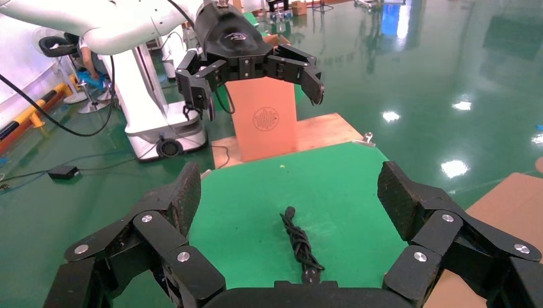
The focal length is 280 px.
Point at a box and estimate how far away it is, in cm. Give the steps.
Pixel: (262, 95)
Edges: (233, 122), (295, 110)
Apparent span = √((295 − 233)² + (122 − 110)²) = 63 px
True span ≈ 32.9 cm
Distance from the camera = focal length × true span / apparent span = 280 × 32.9 / 63 = 146.2 cm
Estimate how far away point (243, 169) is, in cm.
80.9
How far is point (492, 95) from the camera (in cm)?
187.0
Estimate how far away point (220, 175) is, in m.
0.787
